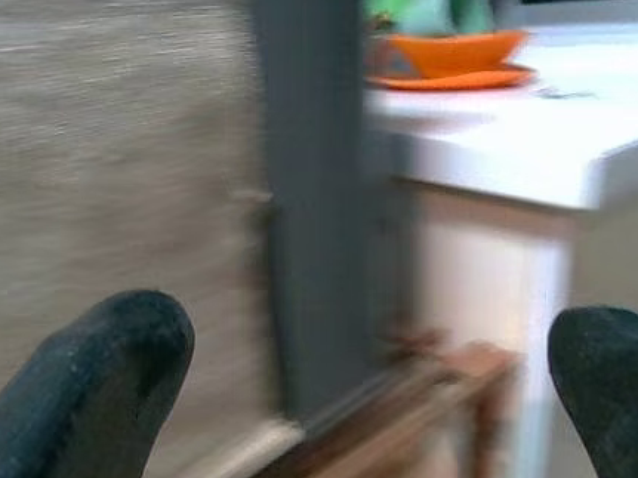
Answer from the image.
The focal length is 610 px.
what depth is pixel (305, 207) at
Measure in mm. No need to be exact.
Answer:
approx. 301 mm
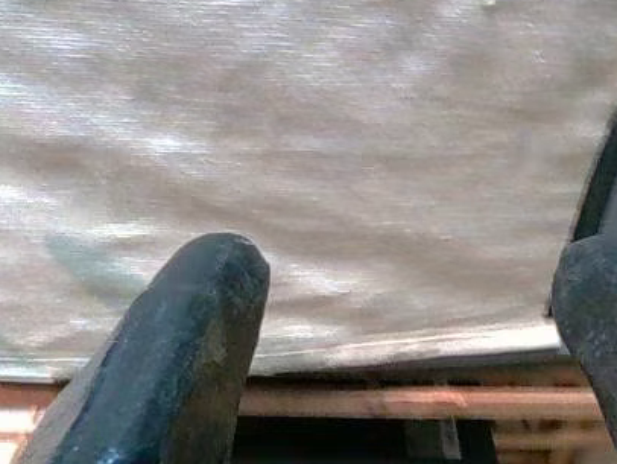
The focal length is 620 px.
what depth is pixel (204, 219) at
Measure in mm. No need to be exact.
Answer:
approx. 287 mm
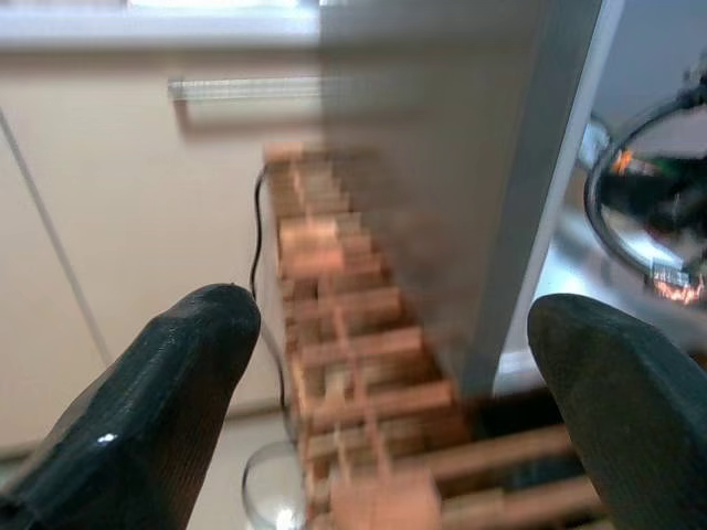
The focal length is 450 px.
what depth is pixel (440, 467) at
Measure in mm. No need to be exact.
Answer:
approx. 235 mm
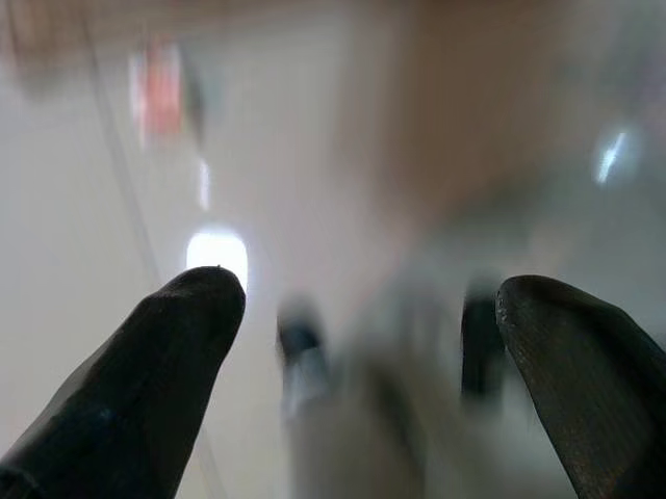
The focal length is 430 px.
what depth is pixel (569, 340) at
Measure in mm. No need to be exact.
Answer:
approx. 74 mm
